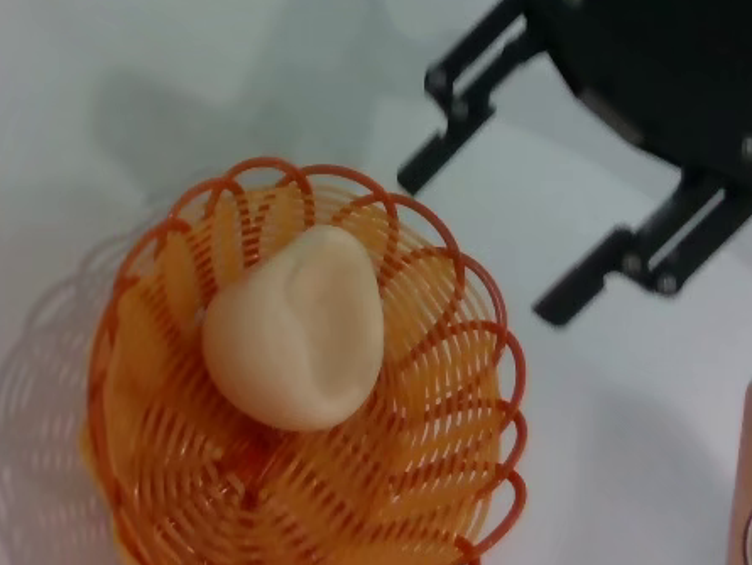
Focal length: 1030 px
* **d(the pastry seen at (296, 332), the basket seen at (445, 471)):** 6.7cm
